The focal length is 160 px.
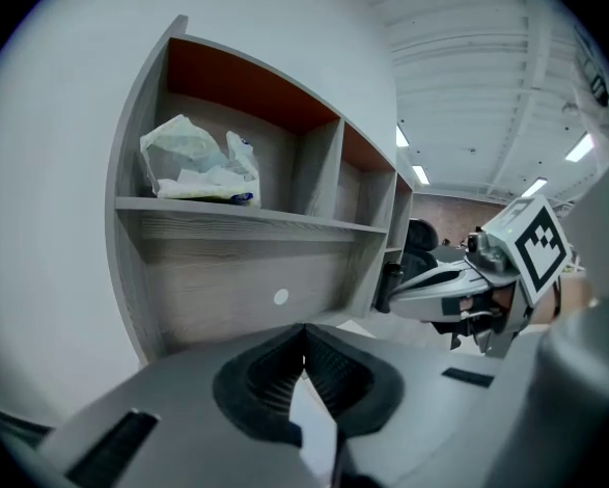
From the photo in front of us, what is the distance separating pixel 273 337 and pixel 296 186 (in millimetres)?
332

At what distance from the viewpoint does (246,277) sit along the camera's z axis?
342 mm

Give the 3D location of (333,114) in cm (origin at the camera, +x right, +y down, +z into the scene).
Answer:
(5.5, -24.8, 25.0)

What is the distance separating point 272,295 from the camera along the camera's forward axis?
0.40m

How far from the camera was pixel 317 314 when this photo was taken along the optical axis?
54.5cm

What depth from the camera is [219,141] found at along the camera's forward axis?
24.7 centimetres

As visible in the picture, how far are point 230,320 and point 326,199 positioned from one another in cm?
34.9

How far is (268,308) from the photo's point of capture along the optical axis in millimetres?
401

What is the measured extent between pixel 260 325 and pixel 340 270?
0.34m

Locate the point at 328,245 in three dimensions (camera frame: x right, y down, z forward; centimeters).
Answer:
(7.7, 0.5, 50.0)

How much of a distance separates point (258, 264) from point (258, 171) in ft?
0.68

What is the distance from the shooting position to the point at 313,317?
0.53 metres

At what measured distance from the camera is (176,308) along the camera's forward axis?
25.1cm

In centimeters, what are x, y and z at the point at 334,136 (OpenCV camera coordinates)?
(5.8, -21.0, 26.9)

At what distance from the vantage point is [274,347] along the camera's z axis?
74 mm

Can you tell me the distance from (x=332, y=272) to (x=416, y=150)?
354.4cm

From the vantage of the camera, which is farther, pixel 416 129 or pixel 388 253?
pixel 416 129

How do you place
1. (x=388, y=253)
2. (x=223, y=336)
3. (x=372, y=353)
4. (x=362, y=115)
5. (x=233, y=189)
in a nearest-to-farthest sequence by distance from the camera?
1. (x=372, y=353)
2. (x=233, y=189)
3. (x=223, y=336)
4. (x=362, y=115)
5. (x=388, y=253)

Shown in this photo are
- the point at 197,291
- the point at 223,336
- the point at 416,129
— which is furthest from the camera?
the point at 416,129

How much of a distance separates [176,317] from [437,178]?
5.24 m

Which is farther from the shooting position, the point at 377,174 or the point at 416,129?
the point at 416,129

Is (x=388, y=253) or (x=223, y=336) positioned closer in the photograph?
(x=223, y=336)

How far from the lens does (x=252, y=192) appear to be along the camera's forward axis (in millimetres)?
188
